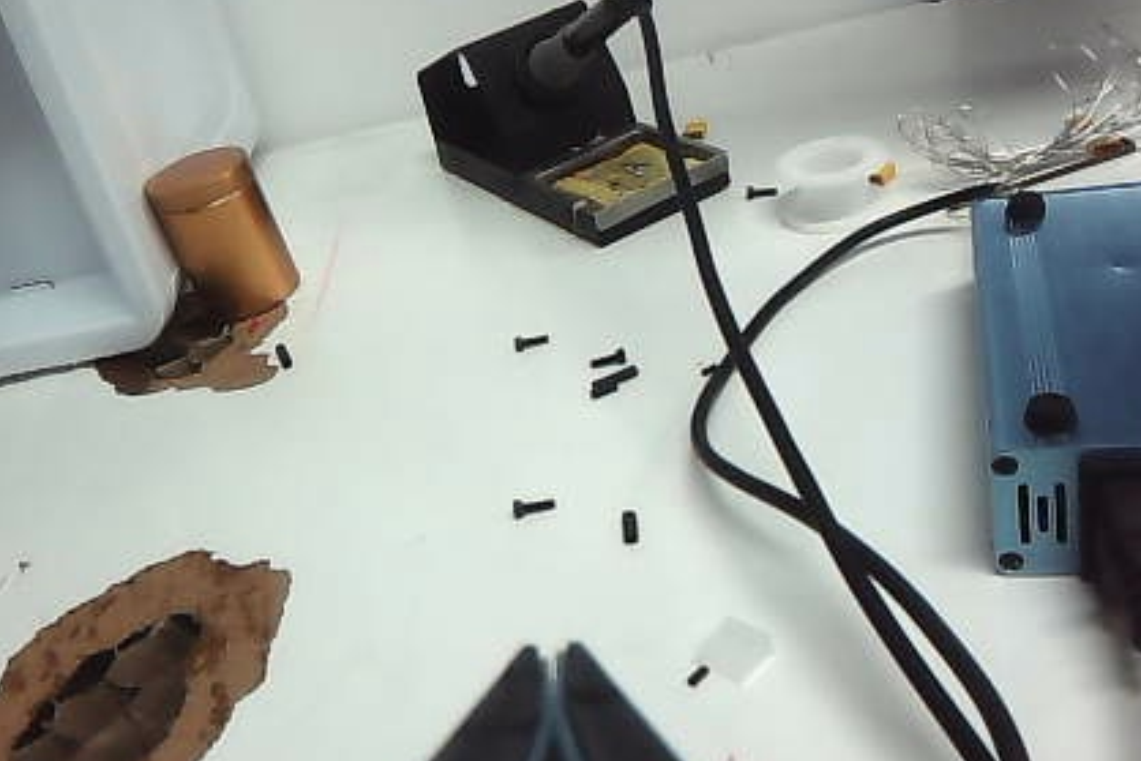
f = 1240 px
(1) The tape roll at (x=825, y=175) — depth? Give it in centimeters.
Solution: 50.4
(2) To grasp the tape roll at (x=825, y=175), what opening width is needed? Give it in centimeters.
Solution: 3.8
